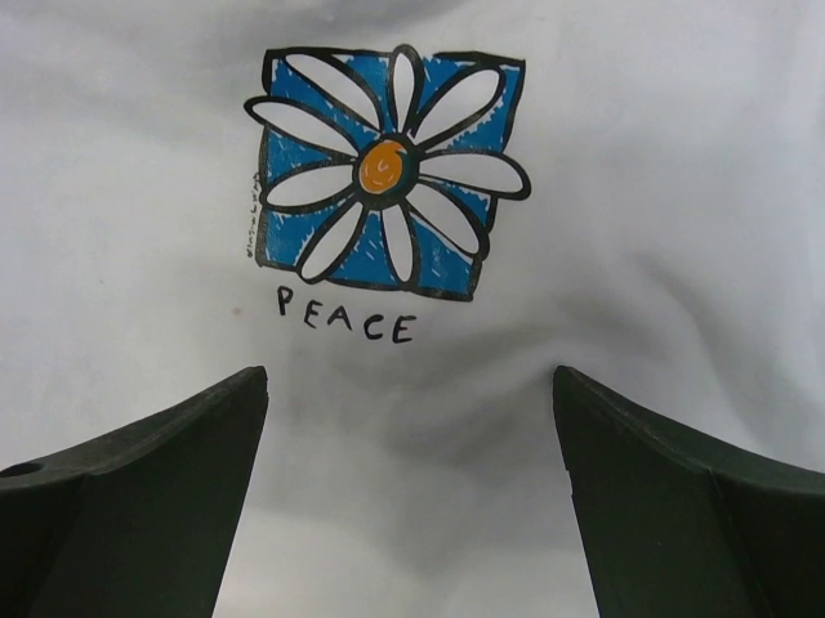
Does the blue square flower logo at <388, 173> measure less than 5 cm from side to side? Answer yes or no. no
